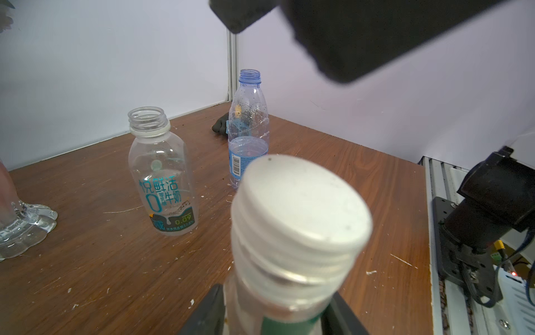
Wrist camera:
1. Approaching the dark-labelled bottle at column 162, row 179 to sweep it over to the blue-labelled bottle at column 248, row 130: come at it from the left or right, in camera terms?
left
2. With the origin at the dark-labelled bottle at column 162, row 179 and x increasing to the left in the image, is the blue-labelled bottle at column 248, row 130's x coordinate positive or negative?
negative
